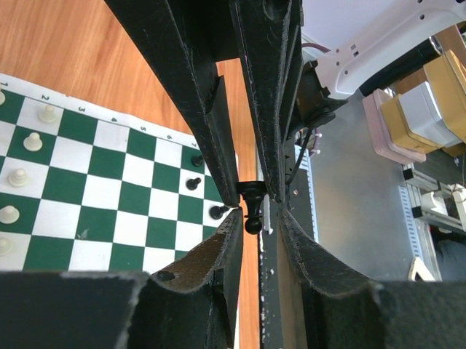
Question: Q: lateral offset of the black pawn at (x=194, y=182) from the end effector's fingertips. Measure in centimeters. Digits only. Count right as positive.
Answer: -9.1

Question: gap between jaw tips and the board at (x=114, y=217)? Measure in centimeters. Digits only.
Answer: 26.5

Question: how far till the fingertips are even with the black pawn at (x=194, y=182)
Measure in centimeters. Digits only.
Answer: 18.1

